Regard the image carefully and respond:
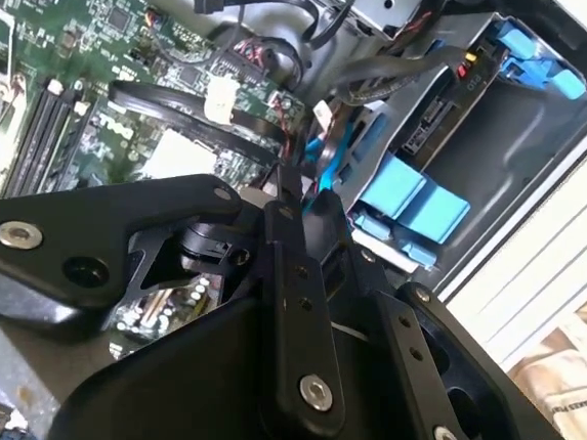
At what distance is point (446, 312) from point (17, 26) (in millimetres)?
324

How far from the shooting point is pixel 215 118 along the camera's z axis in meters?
0.192

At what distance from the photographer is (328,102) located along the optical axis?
0.268m

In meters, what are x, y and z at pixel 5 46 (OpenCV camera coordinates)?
(-0.201, -0.121, 0.277)

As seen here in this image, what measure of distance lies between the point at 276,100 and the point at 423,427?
272 mm

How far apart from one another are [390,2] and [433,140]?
0.082m

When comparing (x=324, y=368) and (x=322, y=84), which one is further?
(x=322, y=84)

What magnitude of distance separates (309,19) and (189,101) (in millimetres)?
152

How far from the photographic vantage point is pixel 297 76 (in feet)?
0.991

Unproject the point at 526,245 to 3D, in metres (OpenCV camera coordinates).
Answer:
(0.233, 0.025, 0.406)

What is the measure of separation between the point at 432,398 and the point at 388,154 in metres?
0.143

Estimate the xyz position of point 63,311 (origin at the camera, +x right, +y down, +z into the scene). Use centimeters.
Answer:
(-3.5, 1.4, 6.2)

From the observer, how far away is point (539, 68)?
0.192 m

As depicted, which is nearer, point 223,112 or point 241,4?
point 223,112

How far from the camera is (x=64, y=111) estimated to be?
0.283 meters

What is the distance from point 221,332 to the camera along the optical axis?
0.250 feet

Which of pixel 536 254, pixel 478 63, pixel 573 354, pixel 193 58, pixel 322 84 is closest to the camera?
pixel 478 63

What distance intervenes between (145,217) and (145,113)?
10.8 cm

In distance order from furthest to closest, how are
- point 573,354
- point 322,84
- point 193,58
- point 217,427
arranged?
point 573,354, point 322,84, point 193,58, point 217,427

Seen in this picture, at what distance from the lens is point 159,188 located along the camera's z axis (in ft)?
0.316

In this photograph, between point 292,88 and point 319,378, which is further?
point 292,88

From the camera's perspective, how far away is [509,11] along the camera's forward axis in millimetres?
177

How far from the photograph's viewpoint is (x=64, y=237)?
0.229 feet
